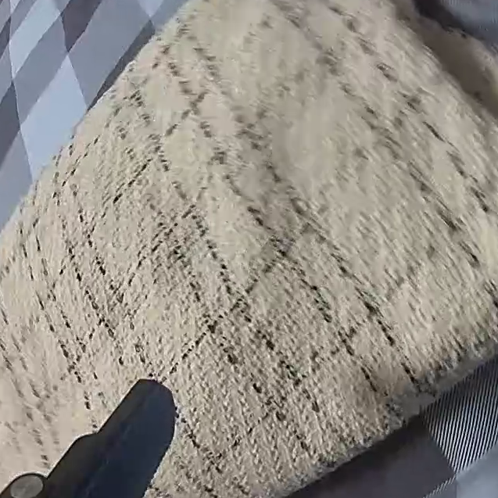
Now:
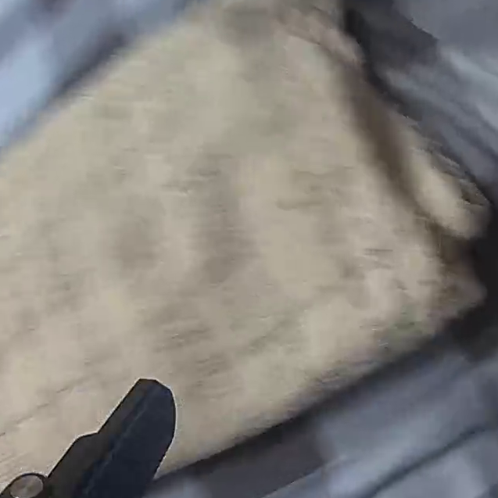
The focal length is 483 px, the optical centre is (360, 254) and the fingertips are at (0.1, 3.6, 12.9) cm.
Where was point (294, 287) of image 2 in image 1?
[379, 257]
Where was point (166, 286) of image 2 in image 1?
[223, 281]
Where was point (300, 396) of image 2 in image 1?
[410, 396]
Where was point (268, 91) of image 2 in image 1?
[314, 42]
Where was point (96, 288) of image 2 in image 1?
[146, 299]
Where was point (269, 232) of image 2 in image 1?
[338, 193]
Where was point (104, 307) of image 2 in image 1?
[156, 319]
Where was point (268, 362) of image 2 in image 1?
[362, 358]
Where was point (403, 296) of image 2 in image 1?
out of view
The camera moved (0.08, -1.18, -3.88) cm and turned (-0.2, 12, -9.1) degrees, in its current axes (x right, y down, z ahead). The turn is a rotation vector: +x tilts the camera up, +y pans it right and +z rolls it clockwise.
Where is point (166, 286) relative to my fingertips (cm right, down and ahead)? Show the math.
In image 1: (223, 281)
Lens distortion: too large to triangulate
Depth by eye ≈ 20.0 cm
Right of the camera ≈ -8.6 cm
Down from the camera ≈ 1.4 cm
Offset = (right, down, depth) - fingertips = (-8.6, 1.4, 20.0) - (0.1, 3.6, 12.9) = (-8.7, -2.2, 7.1) cm
Between the fingers? no
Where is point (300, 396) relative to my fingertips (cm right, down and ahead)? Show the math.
In image 1: (410, 396)
Lens distortion: too large to triangulate
Depth by eye ≈ 18.4 cm
Right of the camera ≈ -2.4 cm
Down from the camera ≈ 5.6 cm
Offset = (right, down, depth) - fingertips = (-2.4, 5.6, 18.4) - (0.1, 3.6, 12.9) = (-2.5, 2.0, 5.5) cm
Between the fingers? no
